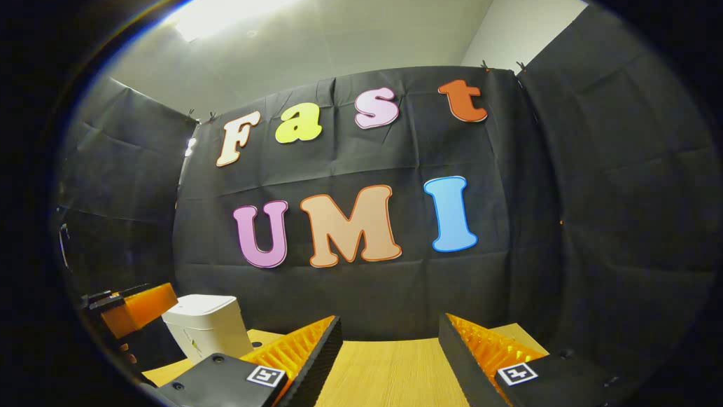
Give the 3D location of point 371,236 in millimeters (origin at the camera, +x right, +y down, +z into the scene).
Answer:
(37, 130, 808)

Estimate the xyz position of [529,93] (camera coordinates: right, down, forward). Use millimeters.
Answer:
(786, -672, 790)

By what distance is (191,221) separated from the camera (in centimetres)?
100.7

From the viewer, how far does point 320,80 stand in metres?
1.071

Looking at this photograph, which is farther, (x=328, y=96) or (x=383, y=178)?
(x=328, y=96)

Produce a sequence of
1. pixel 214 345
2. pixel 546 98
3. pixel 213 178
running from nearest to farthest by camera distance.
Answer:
pixel 214 345 < pixel 546 98 < pixel 213 178

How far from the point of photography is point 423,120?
2.847 ft

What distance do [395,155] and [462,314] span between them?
719mm

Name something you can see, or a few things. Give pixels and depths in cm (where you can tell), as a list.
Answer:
- desktop (385, 403): 33.8 cm
- bin (206, 326)

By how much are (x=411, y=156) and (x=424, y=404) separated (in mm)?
895

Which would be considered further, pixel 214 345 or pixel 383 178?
pixel 383 178

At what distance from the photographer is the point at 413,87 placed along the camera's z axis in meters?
0.928

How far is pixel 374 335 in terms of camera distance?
2.411 feet

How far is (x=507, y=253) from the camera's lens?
68.4 centimetres

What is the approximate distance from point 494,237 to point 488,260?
0.096 meters

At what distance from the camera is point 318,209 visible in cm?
87.0

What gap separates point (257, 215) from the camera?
3.007 ft

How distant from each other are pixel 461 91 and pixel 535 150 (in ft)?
1.465
